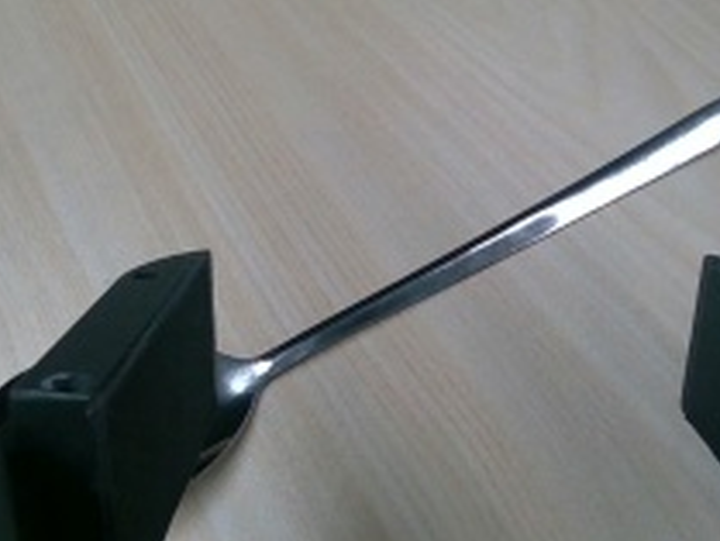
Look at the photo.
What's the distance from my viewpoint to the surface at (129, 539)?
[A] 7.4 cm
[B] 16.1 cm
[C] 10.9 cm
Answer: A
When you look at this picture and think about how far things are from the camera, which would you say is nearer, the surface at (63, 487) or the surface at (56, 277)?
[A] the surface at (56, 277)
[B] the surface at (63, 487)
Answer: B
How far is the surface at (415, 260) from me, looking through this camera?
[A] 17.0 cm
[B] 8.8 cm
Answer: A
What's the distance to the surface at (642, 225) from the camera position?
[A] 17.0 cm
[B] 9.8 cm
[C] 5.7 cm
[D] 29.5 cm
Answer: A
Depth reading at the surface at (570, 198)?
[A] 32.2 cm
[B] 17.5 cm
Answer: B
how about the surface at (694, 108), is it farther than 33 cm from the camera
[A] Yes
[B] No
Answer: B
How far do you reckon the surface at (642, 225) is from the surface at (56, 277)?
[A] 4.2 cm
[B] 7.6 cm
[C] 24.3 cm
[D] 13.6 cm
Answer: D
